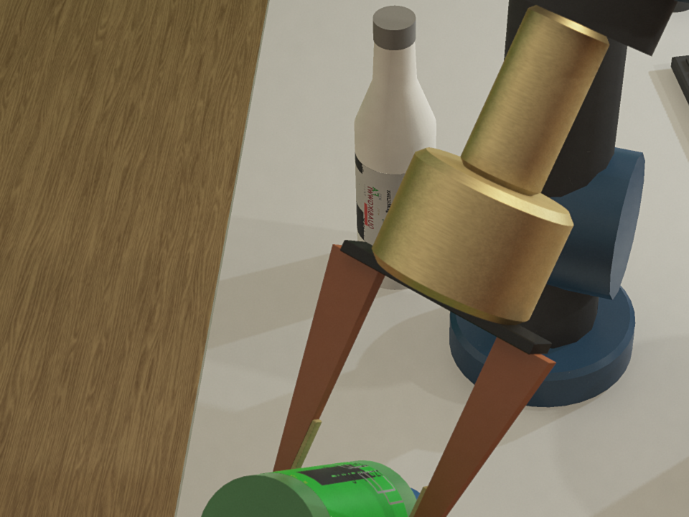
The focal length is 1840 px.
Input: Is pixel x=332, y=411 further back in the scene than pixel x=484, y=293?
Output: yes
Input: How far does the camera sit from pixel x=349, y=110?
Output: 1.58 metres
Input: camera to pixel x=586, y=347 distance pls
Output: 1.31 metres
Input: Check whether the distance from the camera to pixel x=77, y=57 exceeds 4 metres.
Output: no
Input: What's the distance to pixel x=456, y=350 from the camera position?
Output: 1.34 metres
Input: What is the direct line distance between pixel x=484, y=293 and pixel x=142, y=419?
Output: 1.84 metres
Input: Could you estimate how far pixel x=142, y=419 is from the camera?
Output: 2.61 metres
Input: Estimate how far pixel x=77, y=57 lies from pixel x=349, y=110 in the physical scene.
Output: 1.76 metres
